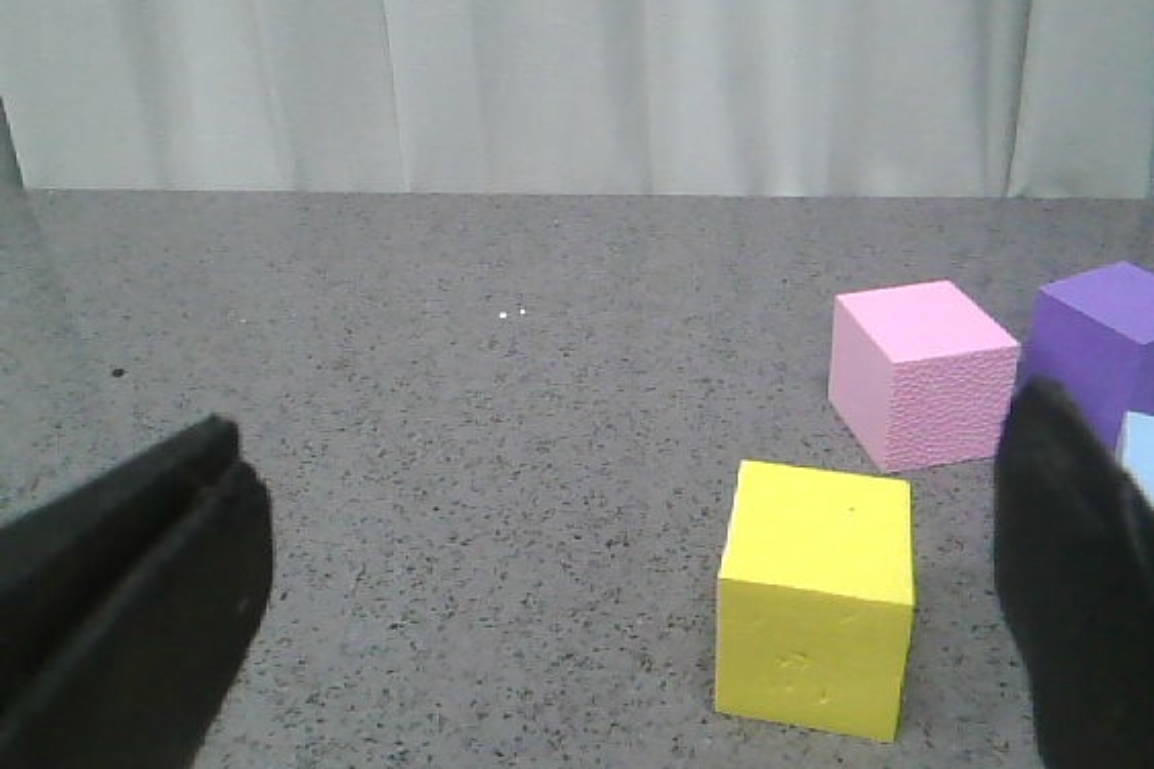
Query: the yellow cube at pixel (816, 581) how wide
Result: Approximately 6.0 centimeters.
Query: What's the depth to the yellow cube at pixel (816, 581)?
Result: Approximately 31.5 centimeters.
